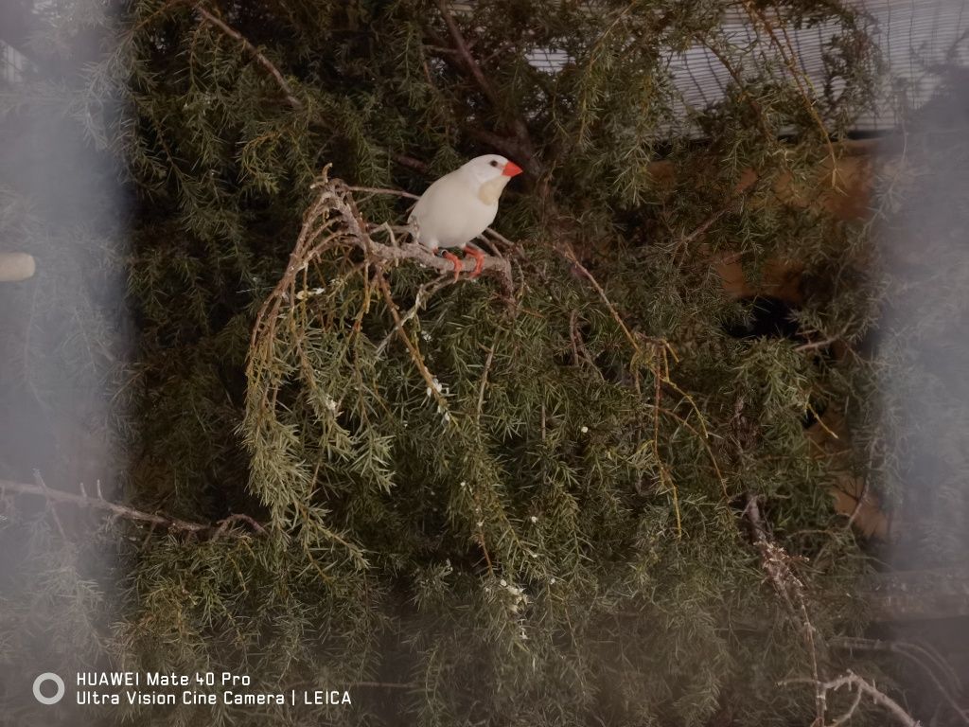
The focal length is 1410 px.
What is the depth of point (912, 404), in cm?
95.6
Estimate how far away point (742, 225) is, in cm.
98.0
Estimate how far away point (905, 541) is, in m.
0.971
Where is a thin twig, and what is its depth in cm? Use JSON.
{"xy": [255, 55], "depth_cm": 91.1}
